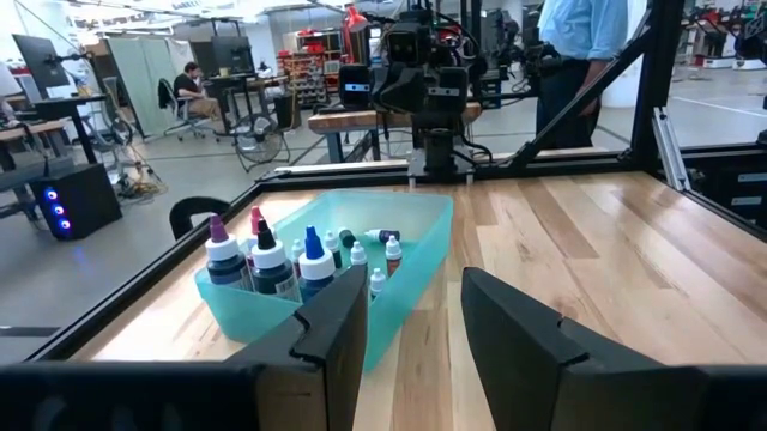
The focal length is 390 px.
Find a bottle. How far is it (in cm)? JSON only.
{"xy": [228, 271], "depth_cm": 35.2}
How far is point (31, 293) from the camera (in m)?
2.33
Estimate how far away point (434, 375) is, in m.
0.31
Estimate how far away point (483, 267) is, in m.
0.46
